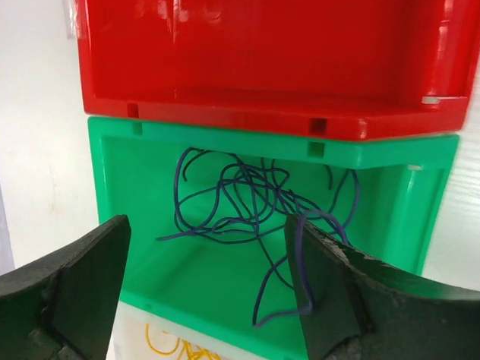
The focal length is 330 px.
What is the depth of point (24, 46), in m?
0.294
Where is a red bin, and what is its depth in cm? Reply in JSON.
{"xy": [347, 67], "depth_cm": 18.3}
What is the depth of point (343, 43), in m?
0.181
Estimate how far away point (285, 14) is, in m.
0.190
